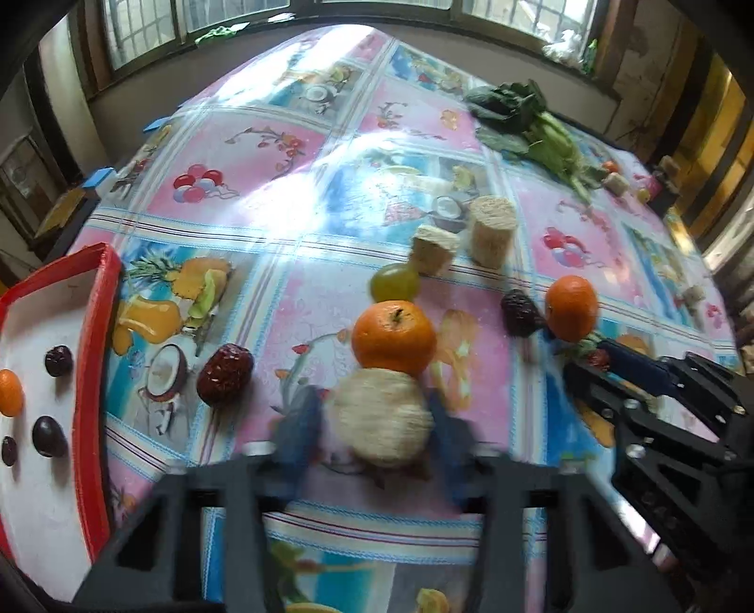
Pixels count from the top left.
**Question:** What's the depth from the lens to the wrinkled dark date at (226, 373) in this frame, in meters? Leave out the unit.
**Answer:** 0.112

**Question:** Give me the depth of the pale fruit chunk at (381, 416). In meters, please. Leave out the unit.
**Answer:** 0.097

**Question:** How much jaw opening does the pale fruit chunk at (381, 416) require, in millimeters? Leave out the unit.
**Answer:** 34

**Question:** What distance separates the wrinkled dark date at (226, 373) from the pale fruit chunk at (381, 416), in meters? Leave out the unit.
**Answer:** 0.068

